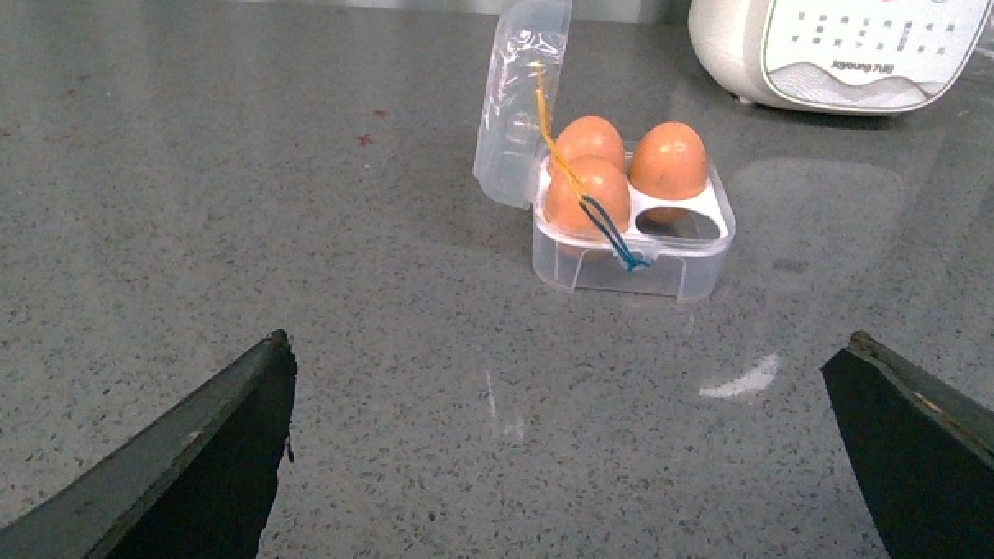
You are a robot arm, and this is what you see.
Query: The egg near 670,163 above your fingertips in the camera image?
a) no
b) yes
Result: b) yes
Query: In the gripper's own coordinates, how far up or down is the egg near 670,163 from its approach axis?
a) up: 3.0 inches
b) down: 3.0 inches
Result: b) down: 3.0 inches
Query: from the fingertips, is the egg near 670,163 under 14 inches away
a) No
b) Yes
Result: b) Yes
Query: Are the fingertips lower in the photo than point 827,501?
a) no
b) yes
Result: a) no
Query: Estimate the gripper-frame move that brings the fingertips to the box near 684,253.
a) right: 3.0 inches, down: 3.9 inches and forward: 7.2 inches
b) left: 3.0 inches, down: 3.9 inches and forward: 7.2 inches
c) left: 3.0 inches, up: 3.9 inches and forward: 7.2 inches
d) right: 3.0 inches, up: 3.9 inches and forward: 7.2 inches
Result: a) right: 3.0 inches, down: 3.9 inches and forward: 7.2 inches
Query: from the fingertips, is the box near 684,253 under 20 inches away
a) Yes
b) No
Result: a) Yes
